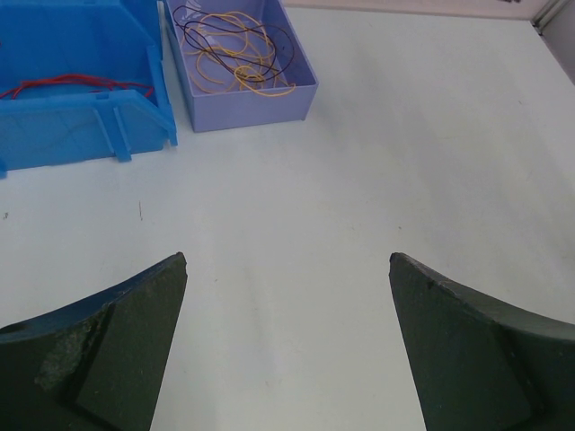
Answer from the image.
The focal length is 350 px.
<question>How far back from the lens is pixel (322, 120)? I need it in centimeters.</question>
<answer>Approx. 53.7 centimeters.</answer>
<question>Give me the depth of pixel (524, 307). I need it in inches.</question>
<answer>Approx. 18.5 inches.</answer>
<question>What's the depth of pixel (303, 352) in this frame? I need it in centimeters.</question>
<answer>Approx. 38.7 centimeters.</answer>
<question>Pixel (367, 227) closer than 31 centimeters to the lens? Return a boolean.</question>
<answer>False</answer>
